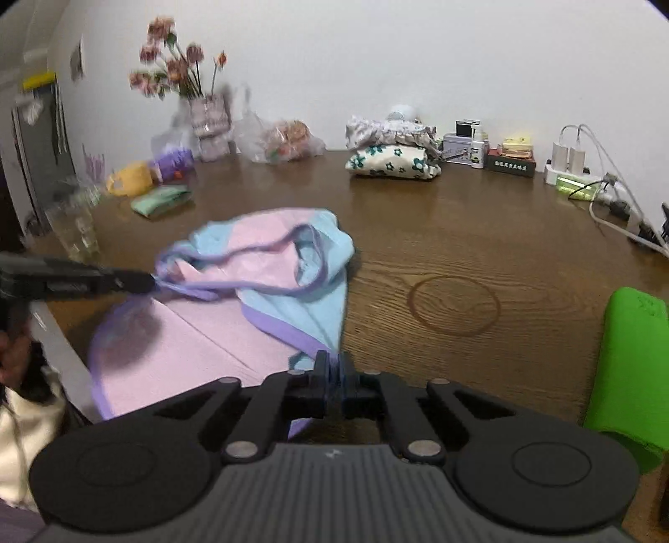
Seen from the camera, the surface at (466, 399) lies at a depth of 0.079m.
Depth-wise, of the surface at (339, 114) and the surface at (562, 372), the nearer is the surface at (562, 372).
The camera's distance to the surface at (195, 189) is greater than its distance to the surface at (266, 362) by 0.458m.
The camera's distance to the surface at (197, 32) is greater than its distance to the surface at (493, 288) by 0.576m.
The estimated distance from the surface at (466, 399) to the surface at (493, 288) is 0.205m.
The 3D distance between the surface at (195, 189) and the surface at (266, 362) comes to 0.601m.
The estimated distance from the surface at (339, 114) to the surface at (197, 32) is 0.745m.
